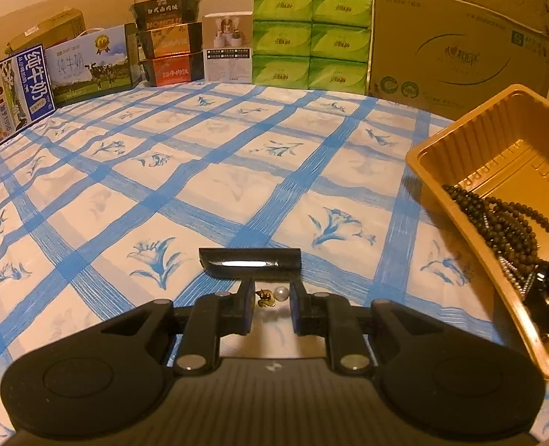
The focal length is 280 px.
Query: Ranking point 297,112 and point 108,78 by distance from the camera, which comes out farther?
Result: point 108,78
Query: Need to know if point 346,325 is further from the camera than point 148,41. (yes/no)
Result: no
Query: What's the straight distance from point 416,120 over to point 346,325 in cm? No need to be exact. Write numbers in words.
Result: forty-nine centimetres
